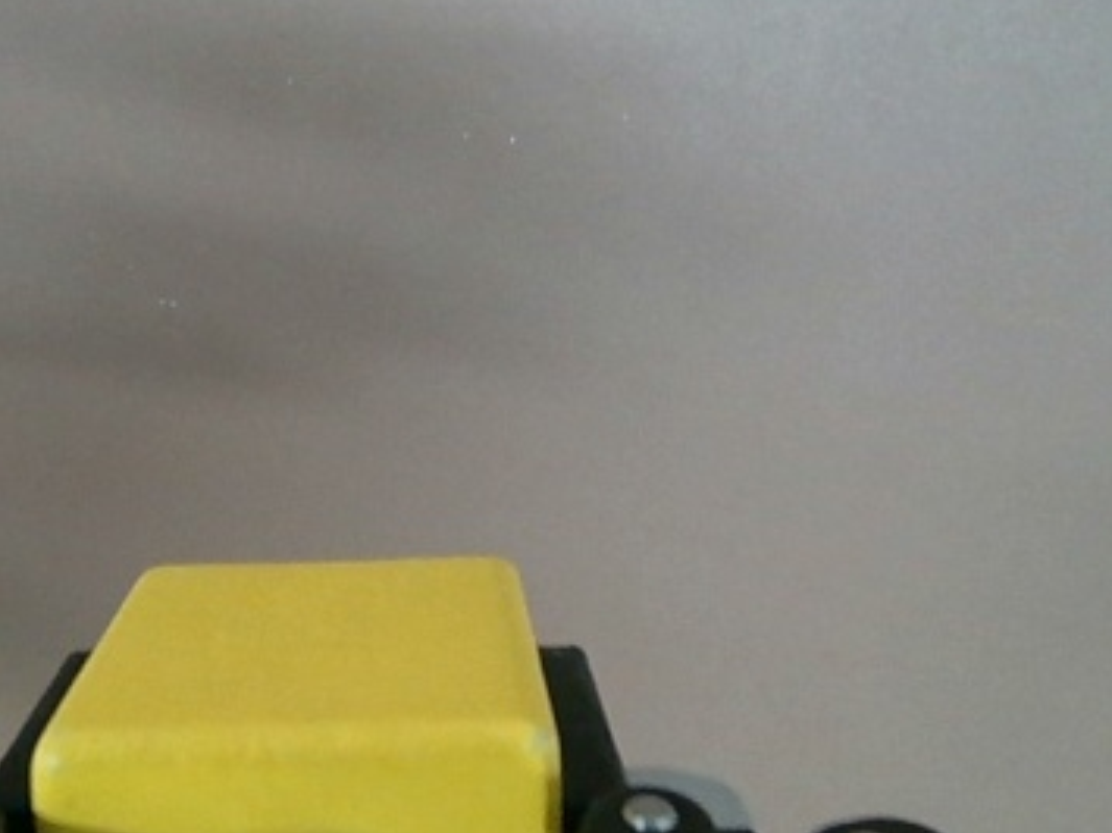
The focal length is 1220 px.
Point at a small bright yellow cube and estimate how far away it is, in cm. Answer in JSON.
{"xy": [296, 768], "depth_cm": 11.3}
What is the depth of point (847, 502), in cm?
43.2
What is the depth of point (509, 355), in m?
0.43
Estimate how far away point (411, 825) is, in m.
0.11
